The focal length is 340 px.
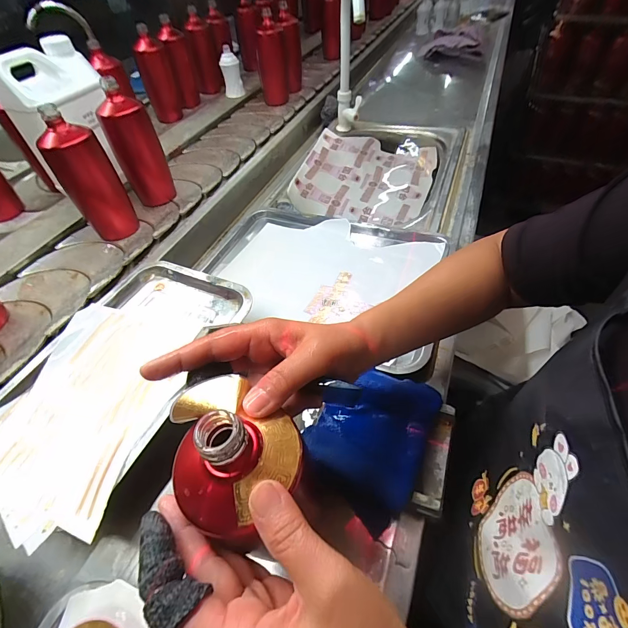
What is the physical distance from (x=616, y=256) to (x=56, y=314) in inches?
25.74

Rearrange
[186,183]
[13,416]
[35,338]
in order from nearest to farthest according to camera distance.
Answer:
[13,416]
[35,338]
[186,183]

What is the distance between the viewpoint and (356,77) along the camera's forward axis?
4.319 ft

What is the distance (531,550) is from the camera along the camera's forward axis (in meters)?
0.217

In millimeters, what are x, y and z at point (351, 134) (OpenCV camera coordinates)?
(98, -473, 895)

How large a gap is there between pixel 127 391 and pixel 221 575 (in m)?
0.261

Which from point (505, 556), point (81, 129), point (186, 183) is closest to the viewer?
point (505, 556)

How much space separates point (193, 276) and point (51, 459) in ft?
0.853

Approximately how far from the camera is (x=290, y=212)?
0.672 m

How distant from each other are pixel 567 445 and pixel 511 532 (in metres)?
0.090

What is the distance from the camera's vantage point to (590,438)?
18.1cm

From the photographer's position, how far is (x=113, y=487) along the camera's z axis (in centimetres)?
30.7

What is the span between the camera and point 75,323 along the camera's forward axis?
441 mm

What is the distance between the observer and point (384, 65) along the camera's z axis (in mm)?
1473

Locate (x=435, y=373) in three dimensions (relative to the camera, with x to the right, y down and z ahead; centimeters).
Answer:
(14.7, 7.2, 41.0)

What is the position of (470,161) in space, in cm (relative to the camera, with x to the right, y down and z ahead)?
(33.9, -33.2, 73.7)

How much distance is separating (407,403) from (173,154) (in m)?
0.808

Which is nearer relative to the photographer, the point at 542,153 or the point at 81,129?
the point at 81,129

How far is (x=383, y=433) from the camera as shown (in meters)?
0.340

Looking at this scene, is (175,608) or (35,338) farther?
(35,338)

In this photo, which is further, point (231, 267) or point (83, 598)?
point (231, 267)

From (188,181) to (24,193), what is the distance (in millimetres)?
376

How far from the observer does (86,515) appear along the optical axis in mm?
291
